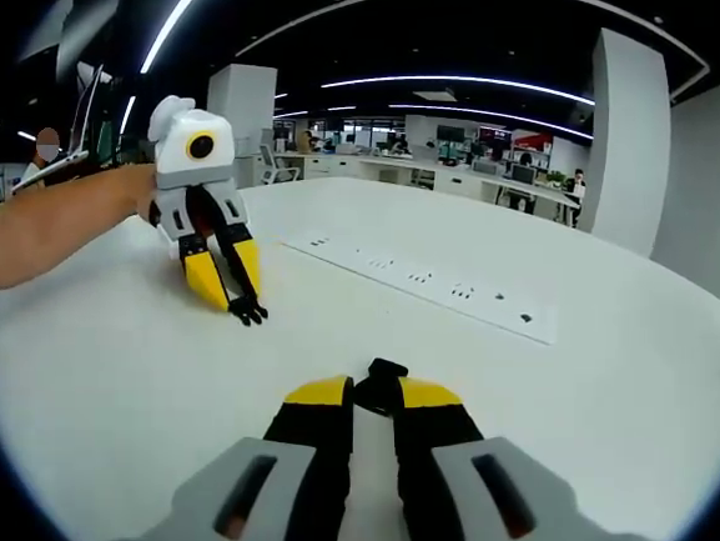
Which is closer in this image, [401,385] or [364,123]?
[401,385]

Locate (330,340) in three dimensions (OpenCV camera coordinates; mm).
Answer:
(-19, 43, 159)

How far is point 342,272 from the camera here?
9.45 inches

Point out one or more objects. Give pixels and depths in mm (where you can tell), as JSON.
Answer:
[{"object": "table", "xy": [125, 380]}, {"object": "long strip", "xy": [427, 286], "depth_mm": 225}]

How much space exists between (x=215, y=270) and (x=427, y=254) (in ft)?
0.715

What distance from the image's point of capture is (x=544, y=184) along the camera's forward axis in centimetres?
341.6

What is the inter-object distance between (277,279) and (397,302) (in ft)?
0.346

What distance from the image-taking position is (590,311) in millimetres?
185

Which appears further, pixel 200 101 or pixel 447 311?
pixel 200 101

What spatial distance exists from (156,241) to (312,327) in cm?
30.2

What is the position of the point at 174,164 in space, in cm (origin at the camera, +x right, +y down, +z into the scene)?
(-15.9, -8.8, 16.8)

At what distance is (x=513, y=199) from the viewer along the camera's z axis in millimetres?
3693

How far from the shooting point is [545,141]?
3.904m

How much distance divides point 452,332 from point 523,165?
4.185 m

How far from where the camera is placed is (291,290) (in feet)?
0.686

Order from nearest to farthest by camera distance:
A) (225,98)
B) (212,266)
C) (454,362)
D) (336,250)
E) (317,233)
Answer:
(454,362) < (212,266) < (336,250) < (317,233) < (225,98)

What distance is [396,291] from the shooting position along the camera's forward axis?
0.708ft

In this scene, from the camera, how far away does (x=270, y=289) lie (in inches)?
8.24
